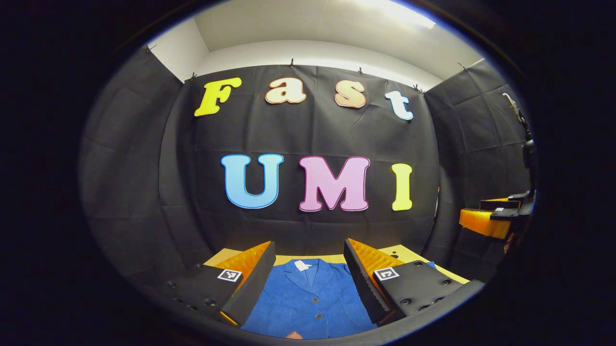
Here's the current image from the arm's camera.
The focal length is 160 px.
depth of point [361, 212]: 31 inches
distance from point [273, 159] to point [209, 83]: 35 inches
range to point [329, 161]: 31 inches
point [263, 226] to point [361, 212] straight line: 21 inches
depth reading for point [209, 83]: 30 inches
